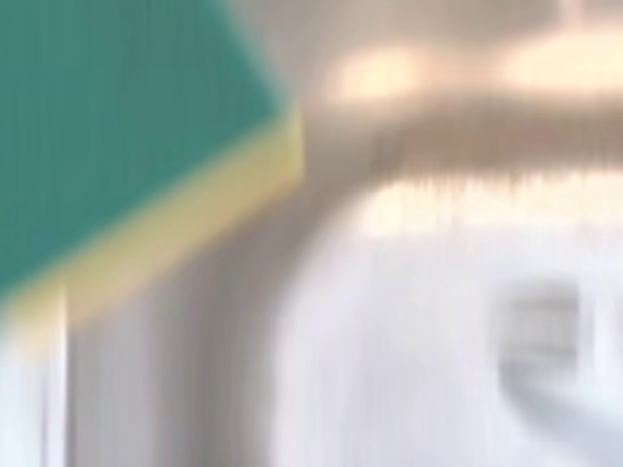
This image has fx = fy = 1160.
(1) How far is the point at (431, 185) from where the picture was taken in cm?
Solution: approximately 41.4 centimeters
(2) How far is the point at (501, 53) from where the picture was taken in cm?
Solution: approximately 39.3 centimeters
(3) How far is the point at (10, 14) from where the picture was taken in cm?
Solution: approximately 21.1 centimeters
